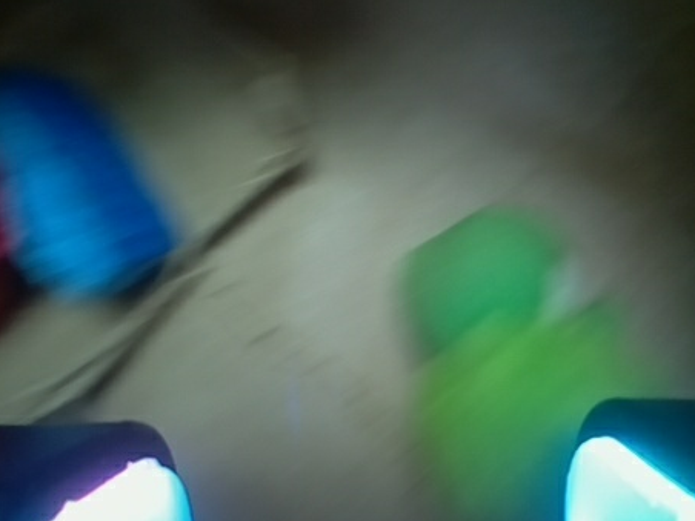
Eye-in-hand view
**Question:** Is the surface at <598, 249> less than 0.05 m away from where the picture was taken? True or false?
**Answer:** False.

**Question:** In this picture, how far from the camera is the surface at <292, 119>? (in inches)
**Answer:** 5.4 in.

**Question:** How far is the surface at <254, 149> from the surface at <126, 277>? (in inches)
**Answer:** 1.8 in.

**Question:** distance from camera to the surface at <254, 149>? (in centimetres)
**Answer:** 13.4 cm.

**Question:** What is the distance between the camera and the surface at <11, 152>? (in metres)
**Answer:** 0.118 m.

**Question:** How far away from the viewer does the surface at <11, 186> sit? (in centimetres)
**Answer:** 11.6 cm.

